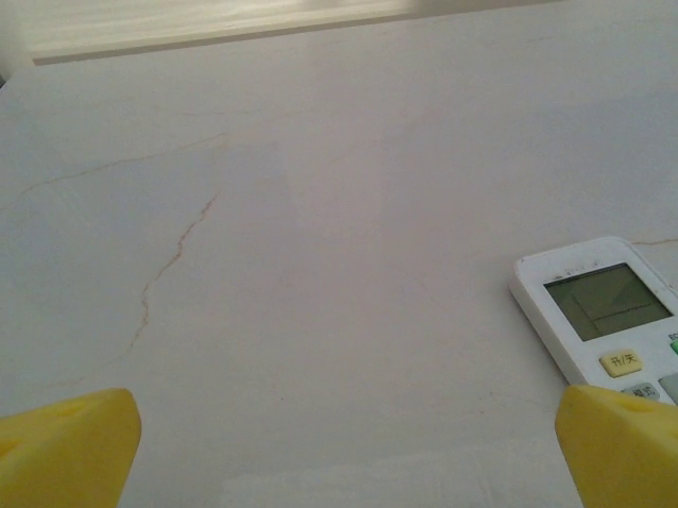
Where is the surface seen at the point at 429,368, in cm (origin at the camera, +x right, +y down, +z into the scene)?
(3.5, 4.5, 16.3)

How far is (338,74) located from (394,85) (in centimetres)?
4.8

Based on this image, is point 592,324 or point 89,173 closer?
point 592,324

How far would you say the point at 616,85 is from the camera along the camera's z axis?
0.283 metres

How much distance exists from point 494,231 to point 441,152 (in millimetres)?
69

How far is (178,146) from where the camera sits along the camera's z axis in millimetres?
282

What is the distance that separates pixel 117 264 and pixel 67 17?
31.0cm

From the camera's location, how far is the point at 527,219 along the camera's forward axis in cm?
20.9

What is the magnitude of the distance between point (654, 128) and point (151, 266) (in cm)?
29.9

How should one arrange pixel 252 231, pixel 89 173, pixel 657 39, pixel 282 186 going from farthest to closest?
pixel 657 39, pixel 89 173, pixel 282 186, pixel 252 231

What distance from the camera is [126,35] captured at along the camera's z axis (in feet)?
1.302

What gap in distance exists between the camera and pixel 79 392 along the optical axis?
16.9 centimetres

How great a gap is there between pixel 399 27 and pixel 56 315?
0.352m

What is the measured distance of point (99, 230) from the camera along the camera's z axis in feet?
0.766

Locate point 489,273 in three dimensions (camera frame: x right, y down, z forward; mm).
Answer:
(68, 9, 190)

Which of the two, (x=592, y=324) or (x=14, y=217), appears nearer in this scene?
(x=592, y=324)

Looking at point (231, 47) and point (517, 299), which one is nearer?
point (517, 299)

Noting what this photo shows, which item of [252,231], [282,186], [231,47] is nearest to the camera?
[252,231]

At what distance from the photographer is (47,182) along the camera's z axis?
26.9 centimetres

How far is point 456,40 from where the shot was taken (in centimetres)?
34.9

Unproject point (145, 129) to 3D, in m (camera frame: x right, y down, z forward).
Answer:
(-0.141, -0.091, 0.301)

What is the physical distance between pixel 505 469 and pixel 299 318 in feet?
0.315

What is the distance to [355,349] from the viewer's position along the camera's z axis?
0.171m
